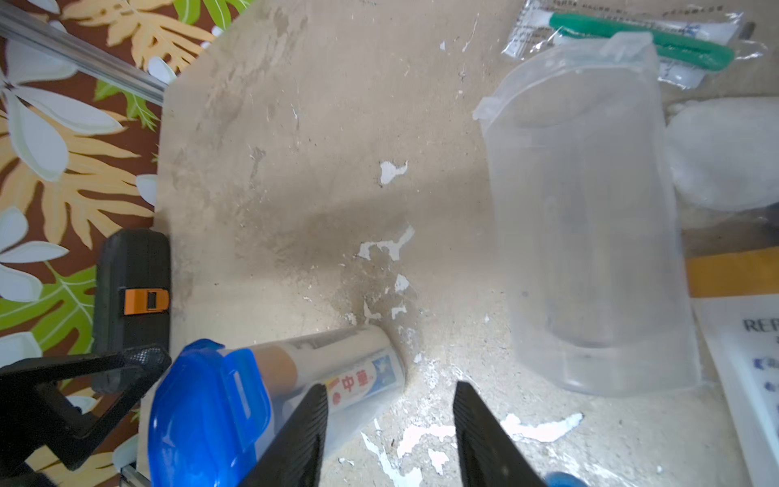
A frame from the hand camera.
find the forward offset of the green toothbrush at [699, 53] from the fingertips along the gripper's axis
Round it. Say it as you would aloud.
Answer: eleven centimetres
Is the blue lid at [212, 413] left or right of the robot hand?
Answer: left
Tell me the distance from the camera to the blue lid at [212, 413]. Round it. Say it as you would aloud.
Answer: twelve centimetres
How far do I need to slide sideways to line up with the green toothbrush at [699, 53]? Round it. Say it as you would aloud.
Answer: seventeen centimetres right
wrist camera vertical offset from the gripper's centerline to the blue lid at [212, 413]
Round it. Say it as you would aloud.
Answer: three centimetres down
